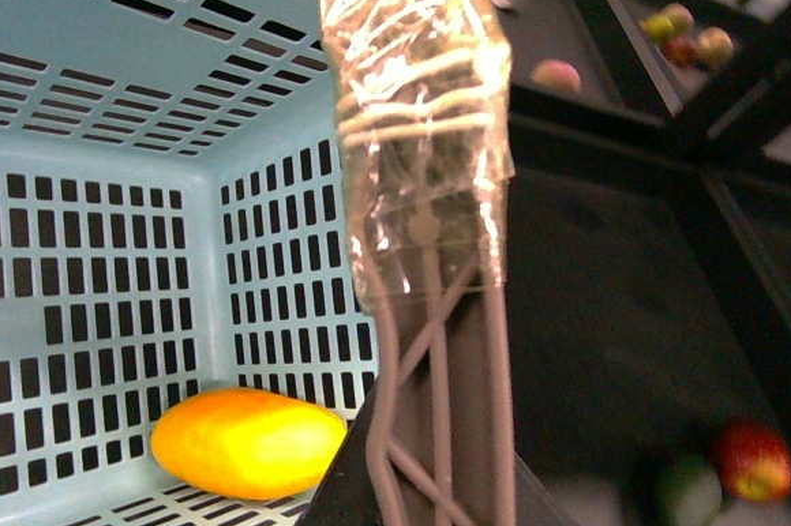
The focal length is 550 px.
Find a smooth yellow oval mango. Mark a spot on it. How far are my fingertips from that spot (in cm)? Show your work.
Where the fingertips would meet: pixel (415, 382), depth ≈ 10.2 cm
Smooth yellow oval mango: pixel (243, 443), depth ≈ 27.2 cm
Forward = object depth - fingertip depth = 27.2 - 10.2 = 17.0 cm
Right of the fingertips ≈ -6.9 cm
Down from the fingertips ≈ 6.2 cm
Total distance = √(forward² + right² + down²) = √(17.0² + (-6.9)² + 6.2²) = 19.4 cm
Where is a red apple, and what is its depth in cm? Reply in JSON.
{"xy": [752, 459], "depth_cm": 68.0}
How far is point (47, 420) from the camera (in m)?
0.292
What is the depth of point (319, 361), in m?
0.311
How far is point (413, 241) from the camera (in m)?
0.071
